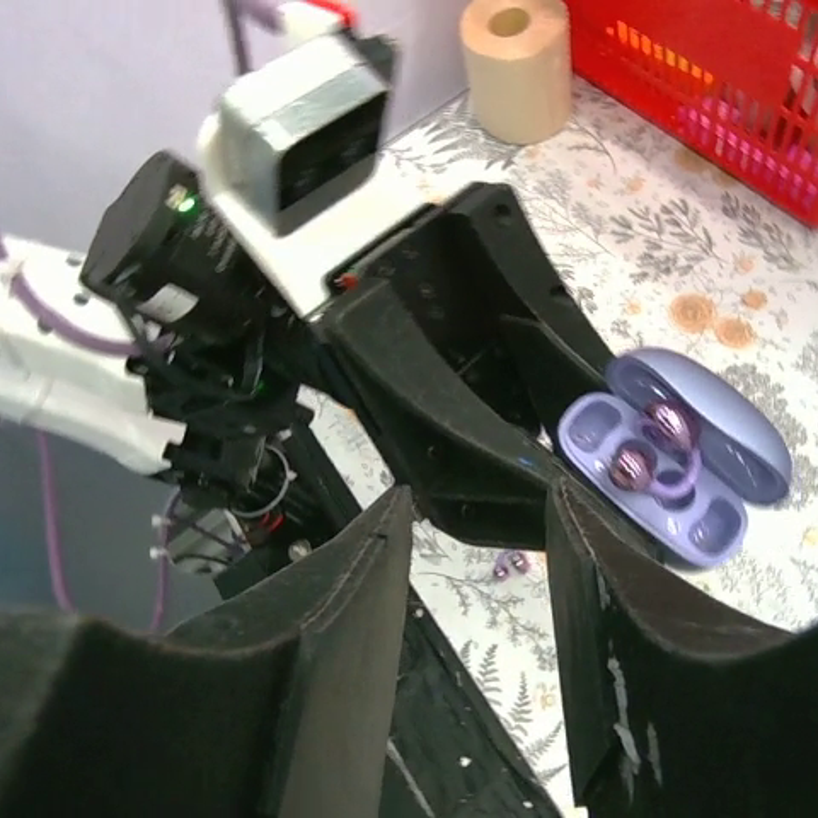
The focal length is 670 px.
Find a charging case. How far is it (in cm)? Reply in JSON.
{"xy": [697, 529], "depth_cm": 19.4}
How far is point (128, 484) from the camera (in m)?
0.631
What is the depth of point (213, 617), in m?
0.077
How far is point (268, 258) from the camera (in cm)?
20.0
